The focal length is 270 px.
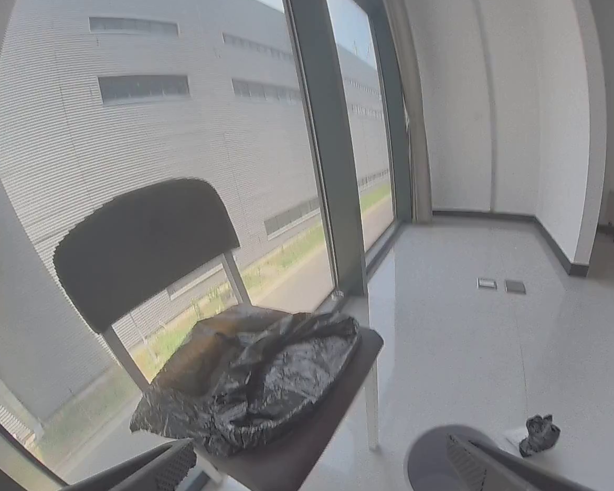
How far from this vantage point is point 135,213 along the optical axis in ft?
1.59

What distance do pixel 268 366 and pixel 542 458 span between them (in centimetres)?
84.8

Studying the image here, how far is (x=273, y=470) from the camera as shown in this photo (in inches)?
10.84

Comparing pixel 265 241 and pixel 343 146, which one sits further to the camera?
pixel 343 146

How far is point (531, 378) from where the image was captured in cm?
74.3

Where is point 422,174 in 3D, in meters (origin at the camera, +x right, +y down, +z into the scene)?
(1.095, -0.715, 2.526)

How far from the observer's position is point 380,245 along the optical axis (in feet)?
6.88

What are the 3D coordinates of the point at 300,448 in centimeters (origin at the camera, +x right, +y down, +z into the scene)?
(-0.9, 27.4, 30.3)

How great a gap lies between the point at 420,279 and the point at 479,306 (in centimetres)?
43.3

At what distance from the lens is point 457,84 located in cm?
229.5

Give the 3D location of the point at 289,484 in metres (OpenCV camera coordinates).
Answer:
(-0.024, 0.301, 0.260)

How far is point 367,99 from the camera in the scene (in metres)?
2.07

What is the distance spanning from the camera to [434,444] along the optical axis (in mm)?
463

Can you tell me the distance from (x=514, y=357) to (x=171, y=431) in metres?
1.20

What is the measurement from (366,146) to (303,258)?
1.18m

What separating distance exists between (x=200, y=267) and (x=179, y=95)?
52.6 cm

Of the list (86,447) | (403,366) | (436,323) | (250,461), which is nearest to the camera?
(250,461)

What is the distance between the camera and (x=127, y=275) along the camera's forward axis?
0.46 m

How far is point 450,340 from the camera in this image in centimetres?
104.5

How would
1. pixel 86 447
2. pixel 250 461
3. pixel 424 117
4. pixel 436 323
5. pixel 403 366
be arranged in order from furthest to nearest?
1. pixel 424 117
2. pixel 436 323
3. pixel 403 366
4. pixel 86 447
5. pixel 250 461

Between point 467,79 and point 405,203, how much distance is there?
1.39m

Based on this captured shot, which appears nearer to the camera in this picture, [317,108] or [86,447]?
[86,447]

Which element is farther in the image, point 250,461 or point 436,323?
point 436,323
